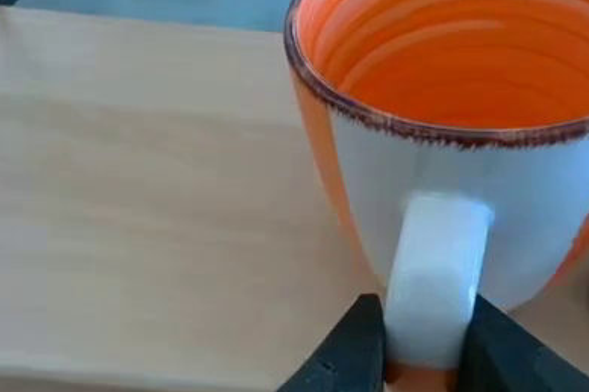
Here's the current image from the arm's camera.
Does the mug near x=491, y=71 fail to be farther from the camera than the white handle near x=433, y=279?
no

If the camera pans right, does the mug leave the frame earlier or later than whatever is at the centre right now?
later

